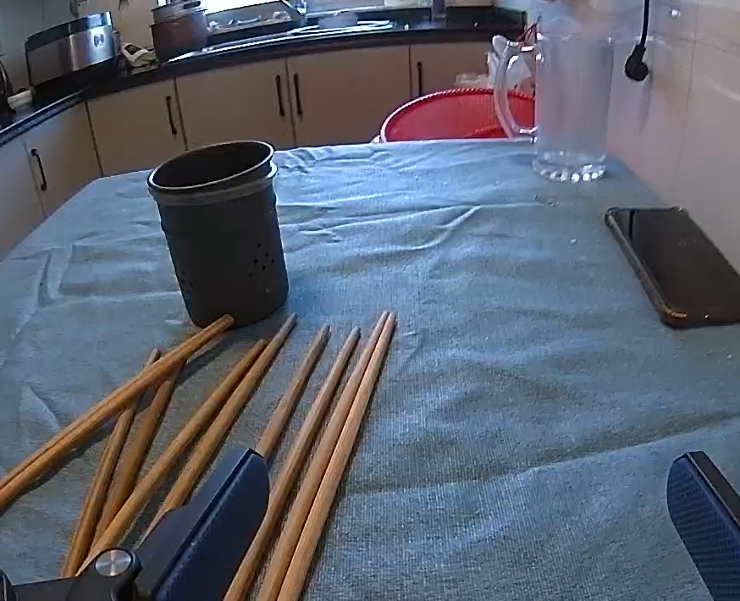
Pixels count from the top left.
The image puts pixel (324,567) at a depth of 190 mm.
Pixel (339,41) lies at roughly 1391 mm from the camera.
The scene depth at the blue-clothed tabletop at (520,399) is 257 mm.
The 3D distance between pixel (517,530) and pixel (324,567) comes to 80 mm.
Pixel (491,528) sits 195 mm from the camera.
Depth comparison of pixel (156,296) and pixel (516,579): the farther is pixel (156,296).
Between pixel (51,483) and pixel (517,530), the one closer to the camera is pixel (517,530).
